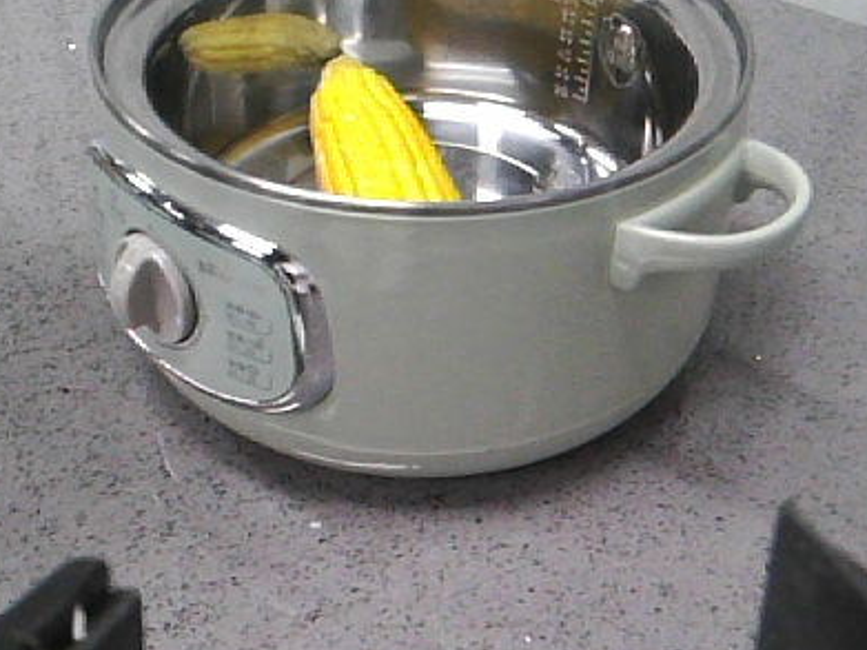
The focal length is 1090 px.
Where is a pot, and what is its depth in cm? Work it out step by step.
Location: (433, 333)
Edge pixels: (104, 217), (791, 158)
Apparent size = sqrt((791 - 104)**2 + (217 - 158)**2) = 690 px
Actual size ~ 23.0 cm
Depth = focal length * actual size / apparent size = 1090 * 23.0 / 690 = 36.3 cm
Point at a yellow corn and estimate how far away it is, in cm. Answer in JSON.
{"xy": [378, 134], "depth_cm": 42.4}
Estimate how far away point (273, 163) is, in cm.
48.7
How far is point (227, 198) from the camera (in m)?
0.329
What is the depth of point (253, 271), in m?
0.333
